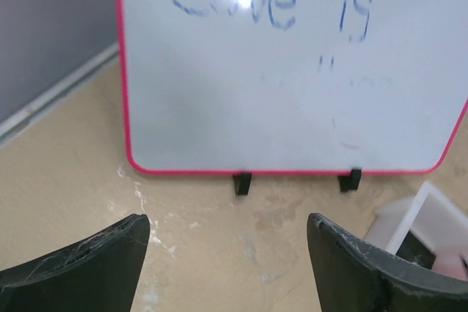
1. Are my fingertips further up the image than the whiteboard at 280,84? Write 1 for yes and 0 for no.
0
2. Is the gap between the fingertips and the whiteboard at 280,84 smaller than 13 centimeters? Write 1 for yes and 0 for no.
0
